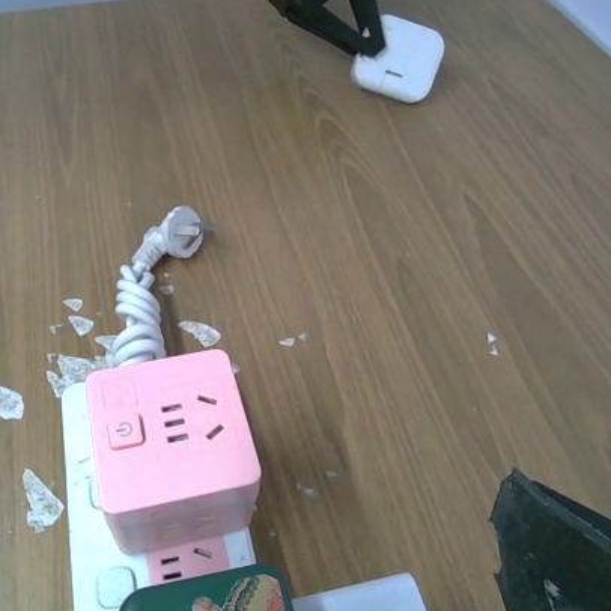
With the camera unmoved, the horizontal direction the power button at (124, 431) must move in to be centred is right.
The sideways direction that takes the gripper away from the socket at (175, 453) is right.
